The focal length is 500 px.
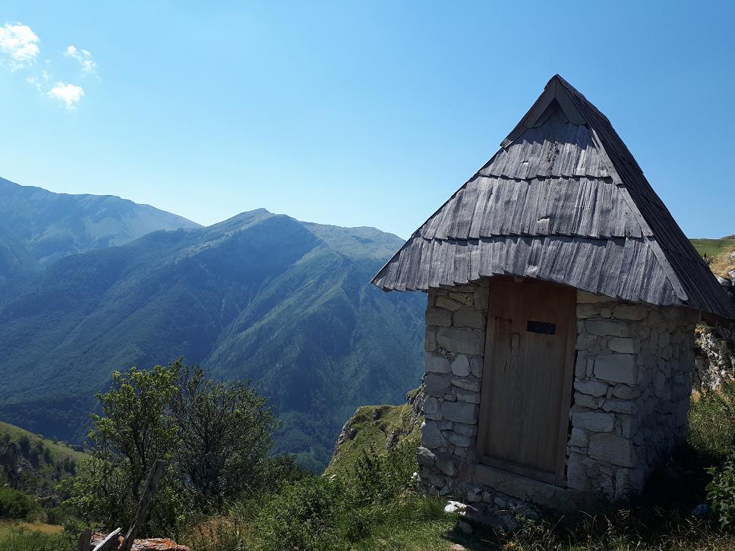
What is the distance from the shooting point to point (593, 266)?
5.22 meters

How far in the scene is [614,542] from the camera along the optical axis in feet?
14.2

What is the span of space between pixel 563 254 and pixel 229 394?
625 inches

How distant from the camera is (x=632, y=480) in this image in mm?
5259

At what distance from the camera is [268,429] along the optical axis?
19644mm

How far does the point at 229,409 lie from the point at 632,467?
49.5ft

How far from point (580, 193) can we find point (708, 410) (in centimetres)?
472

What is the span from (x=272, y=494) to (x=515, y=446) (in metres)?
3.80

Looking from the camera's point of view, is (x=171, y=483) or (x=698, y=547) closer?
(x=698, y=547)

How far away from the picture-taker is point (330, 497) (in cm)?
645

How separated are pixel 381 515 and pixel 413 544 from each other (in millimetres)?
965

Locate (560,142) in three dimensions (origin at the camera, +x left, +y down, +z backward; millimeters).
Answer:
(-2475, -1706, -6400)

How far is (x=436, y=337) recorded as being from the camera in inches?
259

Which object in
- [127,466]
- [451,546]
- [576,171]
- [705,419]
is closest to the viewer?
[451,546]

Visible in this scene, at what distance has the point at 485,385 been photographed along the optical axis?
630 cm

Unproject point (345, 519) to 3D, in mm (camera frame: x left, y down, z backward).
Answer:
(253, 2869, -5879)

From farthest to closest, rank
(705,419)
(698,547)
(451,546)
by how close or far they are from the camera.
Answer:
(705,419) > (451,546) > (698,547)

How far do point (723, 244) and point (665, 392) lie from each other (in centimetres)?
1963

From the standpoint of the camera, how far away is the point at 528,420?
6080 mm

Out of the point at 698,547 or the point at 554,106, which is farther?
the point at 554,106

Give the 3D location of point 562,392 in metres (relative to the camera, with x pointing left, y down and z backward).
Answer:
(-2.28, 1.37, -5.85)

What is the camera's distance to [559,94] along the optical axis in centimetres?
659

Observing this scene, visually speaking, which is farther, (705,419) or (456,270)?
(705,419)
